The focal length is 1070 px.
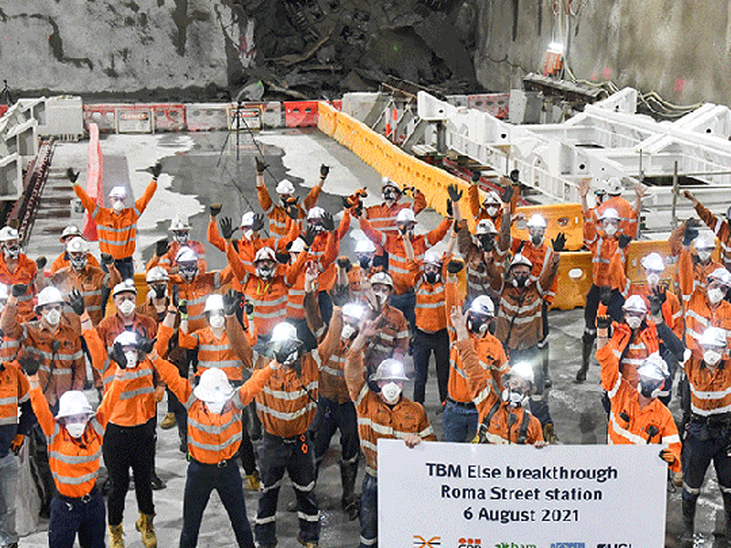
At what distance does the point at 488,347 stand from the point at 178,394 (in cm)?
241

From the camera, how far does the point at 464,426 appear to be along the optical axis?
8.21 m

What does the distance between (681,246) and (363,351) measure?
5.42 m

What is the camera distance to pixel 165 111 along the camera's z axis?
3095 cm

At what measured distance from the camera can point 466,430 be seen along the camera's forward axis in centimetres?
821

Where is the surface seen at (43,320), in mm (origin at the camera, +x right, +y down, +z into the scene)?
(-2628, 378, 8894)

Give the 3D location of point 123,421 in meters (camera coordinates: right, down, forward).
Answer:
(-1.76, 1.08, 7.88)

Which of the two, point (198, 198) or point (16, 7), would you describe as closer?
point (198, 198)

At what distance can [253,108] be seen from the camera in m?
31.1

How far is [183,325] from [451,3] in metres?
33.6

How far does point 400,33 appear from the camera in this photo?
40.2 m

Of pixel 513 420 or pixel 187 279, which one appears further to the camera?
pixel 187 279

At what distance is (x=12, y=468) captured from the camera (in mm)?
8162

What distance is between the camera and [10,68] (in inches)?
1476

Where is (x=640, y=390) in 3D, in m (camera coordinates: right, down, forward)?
(1.94, 0.82, 7.41)

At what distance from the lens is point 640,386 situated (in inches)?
290

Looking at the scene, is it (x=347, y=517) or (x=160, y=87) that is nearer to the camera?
(x=347, y=517)

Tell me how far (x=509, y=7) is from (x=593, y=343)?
26268 millimetres

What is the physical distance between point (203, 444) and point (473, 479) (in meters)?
1.87

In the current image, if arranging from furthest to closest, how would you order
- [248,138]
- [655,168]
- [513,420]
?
1. [248,138]
2. [655,168]
3. [513,420]

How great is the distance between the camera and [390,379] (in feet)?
23.9

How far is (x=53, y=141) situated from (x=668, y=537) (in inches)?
938

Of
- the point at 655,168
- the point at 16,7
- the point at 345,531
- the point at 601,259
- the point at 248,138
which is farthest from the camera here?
the point at 16,7
